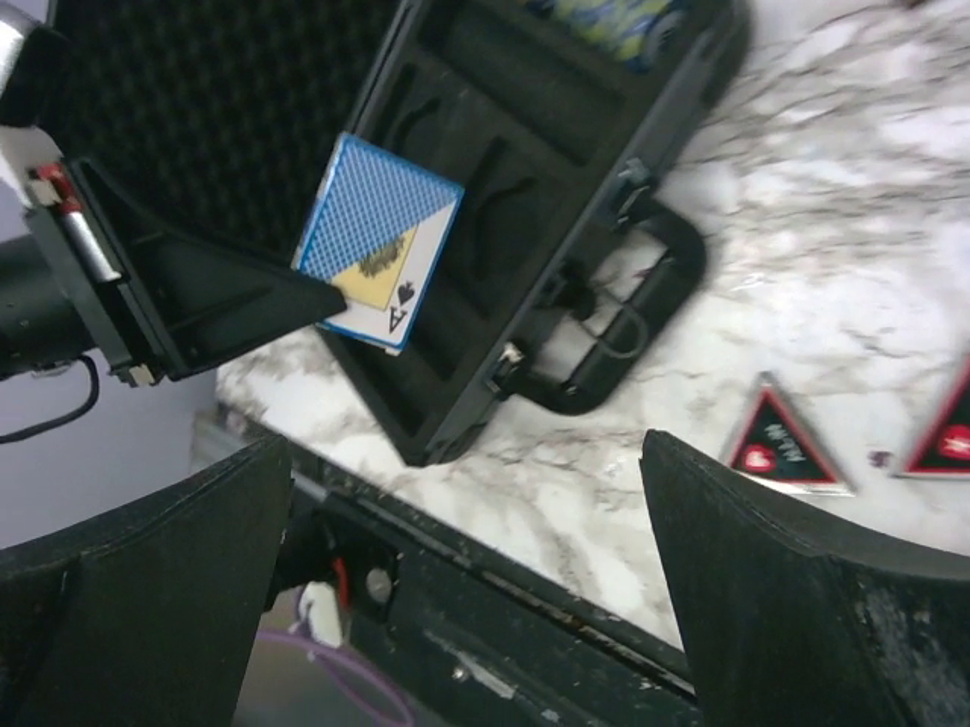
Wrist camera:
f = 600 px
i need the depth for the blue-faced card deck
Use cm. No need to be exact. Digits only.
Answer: 29
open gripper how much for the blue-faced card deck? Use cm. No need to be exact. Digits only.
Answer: 6
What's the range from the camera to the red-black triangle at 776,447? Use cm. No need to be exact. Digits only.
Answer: 30
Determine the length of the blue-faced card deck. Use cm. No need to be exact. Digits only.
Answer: 9
